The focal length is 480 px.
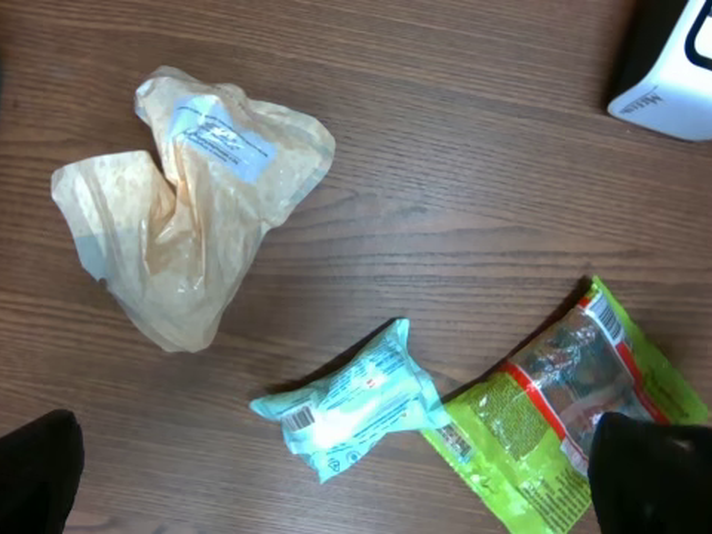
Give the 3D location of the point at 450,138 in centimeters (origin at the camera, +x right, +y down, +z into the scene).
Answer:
(7.2, -9.9, 37.7)

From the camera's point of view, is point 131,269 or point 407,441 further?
point 407,441

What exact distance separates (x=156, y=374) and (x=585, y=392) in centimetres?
33.0

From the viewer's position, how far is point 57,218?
347 millimetres

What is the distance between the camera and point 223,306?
342mm

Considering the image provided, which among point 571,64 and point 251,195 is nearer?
point 251,195

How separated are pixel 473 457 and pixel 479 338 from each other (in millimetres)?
91

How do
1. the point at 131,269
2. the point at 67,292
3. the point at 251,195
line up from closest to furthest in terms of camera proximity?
the point at 131,269 < the point at 251,195 < the point at 67,292

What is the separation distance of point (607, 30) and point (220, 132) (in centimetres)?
31.3

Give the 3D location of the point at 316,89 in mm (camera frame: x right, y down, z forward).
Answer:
(-30, -134, 363)

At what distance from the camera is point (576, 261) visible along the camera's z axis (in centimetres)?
39.5

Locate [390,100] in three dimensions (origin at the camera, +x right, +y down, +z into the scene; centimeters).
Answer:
(2.6, -12.8, 37.0)

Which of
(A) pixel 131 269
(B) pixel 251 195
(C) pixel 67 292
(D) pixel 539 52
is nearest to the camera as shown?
(A) pixel 131 269

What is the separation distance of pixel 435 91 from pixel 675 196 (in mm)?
215

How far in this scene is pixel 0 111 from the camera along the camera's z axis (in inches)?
13.28

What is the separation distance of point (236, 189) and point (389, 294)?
5.59 inches

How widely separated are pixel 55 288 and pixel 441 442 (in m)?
0.317

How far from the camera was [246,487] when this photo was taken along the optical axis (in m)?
0.377

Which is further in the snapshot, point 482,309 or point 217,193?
point 482,309

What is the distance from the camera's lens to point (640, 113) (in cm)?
37.2

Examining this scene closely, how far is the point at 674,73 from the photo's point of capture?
0.328m

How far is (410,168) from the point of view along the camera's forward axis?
0.375 metres

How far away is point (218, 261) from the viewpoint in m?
0.324
